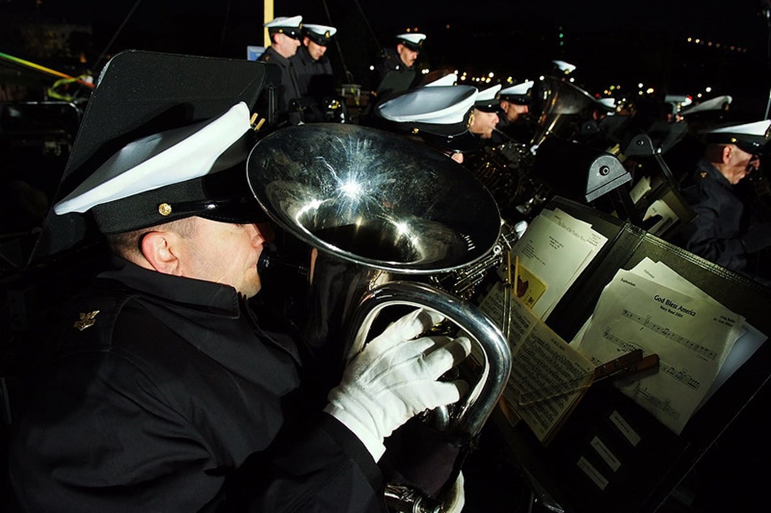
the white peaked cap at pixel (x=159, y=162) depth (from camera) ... 674 mm
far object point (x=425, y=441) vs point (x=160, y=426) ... Point (x=425, y=441)
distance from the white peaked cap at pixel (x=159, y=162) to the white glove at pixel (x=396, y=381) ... 378 mm
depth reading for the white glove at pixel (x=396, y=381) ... 747 mm
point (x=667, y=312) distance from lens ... 721 mm
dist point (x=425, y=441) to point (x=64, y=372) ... 444 mm
